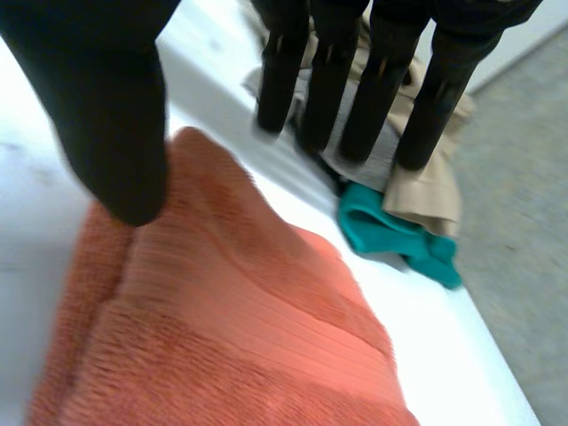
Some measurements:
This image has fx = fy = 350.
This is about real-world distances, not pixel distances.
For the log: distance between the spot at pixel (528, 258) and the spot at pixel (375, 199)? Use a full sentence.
The direct distance between the spot at pixel (528, 258) and the spot at pixel (375, 199) works out to 411 mm.
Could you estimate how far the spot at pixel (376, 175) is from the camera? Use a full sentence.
The spot at pixel (376, 175) sits 354 mm from the camera.
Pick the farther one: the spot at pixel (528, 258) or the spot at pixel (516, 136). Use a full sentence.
In terms of distance to the camera, between the spot at pixel (528, 258) and the spot at pixel (516, 136) the larger belongs to the spot at pixel (516, 136).
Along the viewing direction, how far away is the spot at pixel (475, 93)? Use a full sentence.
The range from the camera to the spot at pixel (475, 93) is 795 mm.
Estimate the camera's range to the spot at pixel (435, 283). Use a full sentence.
Relative to the camera, the spot at pixel (435, 283) sits at a depth of 485 mm.
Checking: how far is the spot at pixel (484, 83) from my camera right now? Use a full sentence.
From the lens, the spot at pixel (484, 83) is about 785 mm away.
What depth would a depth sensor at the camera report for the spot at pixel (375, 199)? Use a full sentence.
In this image, the depth of the spot at pixel (375, 199) is roughly 358 mm.
